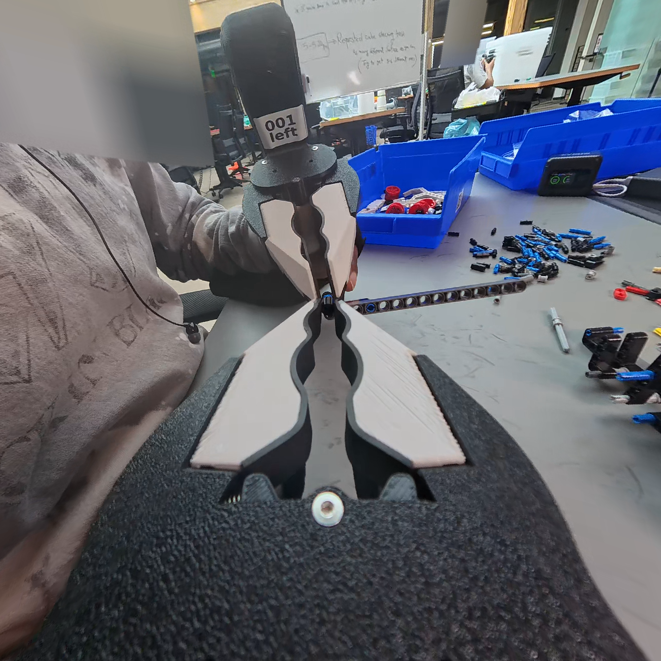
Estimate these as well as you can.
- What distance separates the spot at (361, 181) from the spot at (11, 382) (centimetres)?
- Just about 57.0 centimetres.
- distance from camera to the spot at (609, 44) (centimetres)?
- Roughly 401.7 centimetres.
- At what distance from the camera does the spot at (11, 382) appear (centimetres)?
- 15.3 centimetres or so.
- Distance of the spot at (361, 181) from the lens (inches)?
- It's about 21.8 inches away.
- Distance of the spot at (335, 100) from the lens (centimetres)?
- About 250.9 centimetres from the camera.
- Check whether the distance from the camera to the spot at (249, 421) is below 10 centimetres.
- yes
